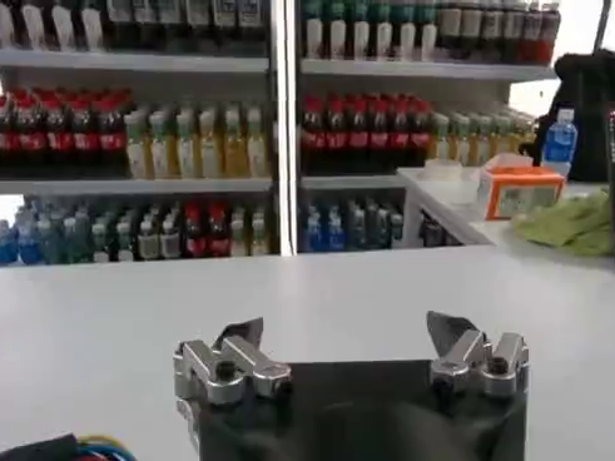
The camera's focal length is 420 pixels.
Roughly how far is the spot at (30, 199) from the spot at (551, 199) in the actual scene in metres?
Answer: around 1.698 metres
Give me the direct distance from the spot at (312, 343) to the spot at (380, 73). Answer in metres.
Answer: around 1.106 metres
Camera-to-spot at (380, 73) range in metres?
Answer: around 1.320 metres
